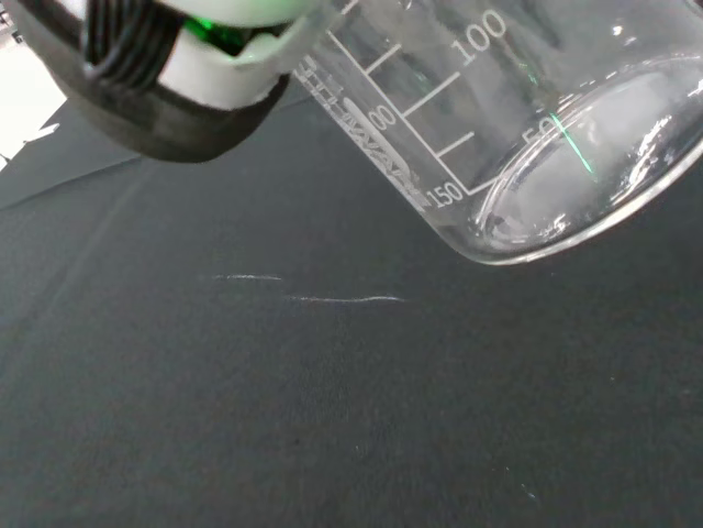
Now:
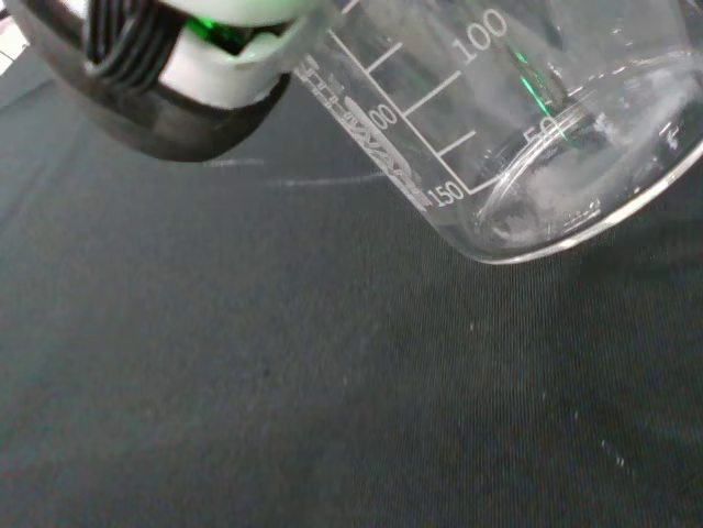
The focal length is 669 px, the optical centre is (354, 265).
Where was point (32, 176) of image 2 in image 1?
[60, 272]
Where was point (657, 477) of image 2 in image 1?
[554, 504]
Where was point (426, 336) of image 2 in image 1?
[413, 417]
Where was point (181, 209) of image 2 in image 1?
[212, 313]
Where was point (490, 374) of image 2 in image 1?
[456, 443]
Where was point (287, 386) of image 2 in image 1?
[314, 450]
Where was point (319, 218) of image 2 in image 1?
[328, 328]
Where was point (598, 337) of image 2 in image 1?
[522, 421]
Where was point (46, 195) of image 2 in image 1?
[79, 290]
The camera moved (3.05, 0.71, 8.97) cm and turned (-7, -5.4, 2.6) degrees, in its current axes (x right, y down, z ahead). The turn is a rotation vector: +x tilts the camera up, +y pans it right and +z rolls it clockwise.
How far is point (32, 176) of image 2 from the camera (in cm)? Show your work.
In image 1: (60, 272)
Lens distortion: small
With the camera's turn undone = (60, 272) rotated by (7, 5.4, -2.6) degrees = (130, 203)
Shift in x = 130 - 32 = 98 px
Pixels from centre = 130 - 354 = -224 px
Depth = (focal length * move right - pixels from centre * move ahead) / shift = (669 * 3.05 - (-224) * 8.97) / 98 = (2040.45 - (-2009.28)) / 98 = 4049.73 / 98 = 41.3 cm
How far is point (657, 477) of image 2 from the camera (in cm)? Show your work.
In image 1: (554, 504)
Lens distortion: small
With the camera's turn undone = (554, 504) rotated by (7, 5.4, -2.6) degrees = (625, 411)
Shift in y = 411 - 477 = -66 px
Pixels from centre = 411 - 265 = 146 px
Depth = (focal length * move down - pixels from centre * move ahead) / shift = (669 * 0.71 - 146 * 8.97) / (-66) = (474.99 - 1309.62) / (-66) = -834.63 / (-66) = 12.6 cm
